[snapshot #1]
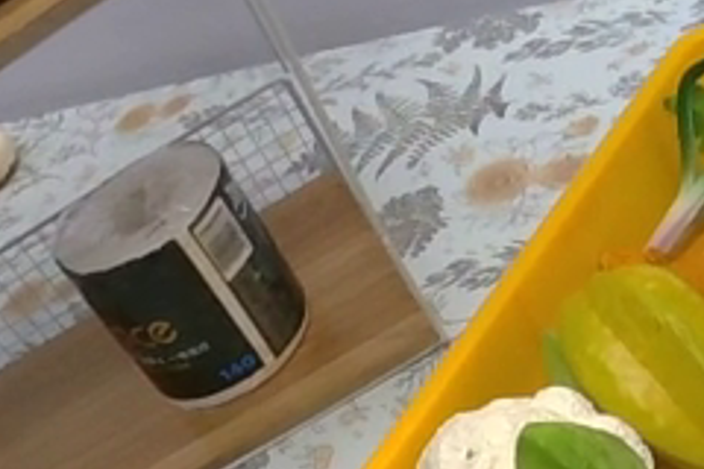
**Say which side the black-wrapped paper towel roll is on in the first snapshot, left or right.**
Left.

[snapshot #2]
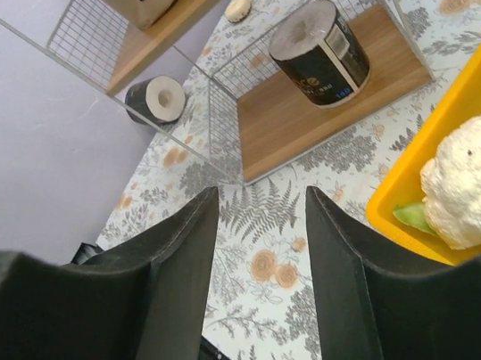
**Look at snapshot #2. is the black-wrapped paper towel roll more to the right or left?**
Right.

